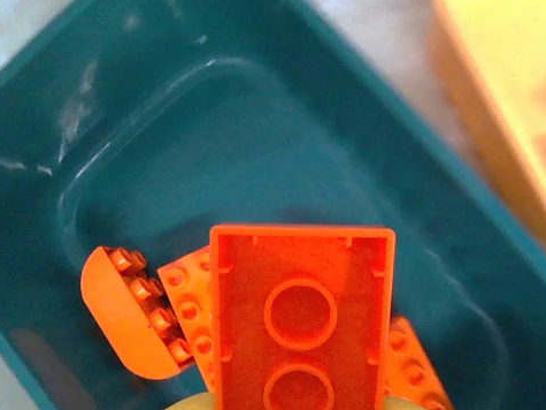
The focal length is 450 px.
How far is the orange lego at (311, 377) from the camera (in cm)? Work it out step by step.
True size ≈ 2.9 cm
Edge pixels: (215, 377), (382, 377)
Size in pixels = 382 - 215 = 167 px
Depth = focal length * true size / size in pixels = 450 * 2.9 / 167 = 7.8 cm
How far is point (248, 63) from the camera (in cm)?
21.1
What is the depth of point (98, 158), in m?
0.219
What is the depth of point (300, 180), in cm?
21.2
